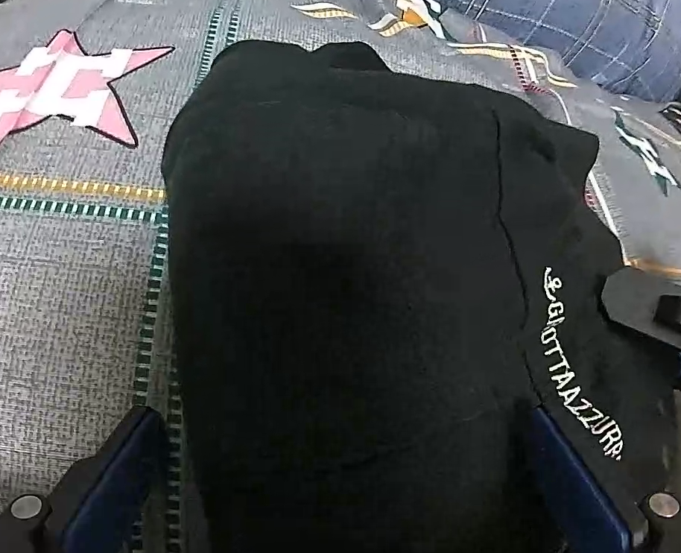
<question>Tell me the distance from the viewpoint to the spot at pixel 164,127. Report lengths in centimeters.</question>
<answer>16.8 centimeters</answer>
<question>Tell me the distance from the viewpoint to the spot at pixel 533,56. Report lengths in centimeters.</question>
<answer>32.8 centimeters</answer>
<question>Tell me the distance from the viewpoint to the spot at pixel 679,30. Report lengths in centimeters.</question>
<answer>44.8 centimeters</answer>
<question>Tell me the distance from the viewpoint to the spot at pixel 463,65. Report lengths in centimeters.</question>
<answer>27.9 centimeters</answer>
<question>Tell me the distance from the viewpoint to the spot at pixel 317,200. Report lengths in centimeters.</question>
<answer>11.1 centimeters</answer>
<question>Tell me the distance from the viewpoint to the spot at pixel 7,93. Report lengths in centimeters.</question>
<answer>15.3 centimeters</answer>
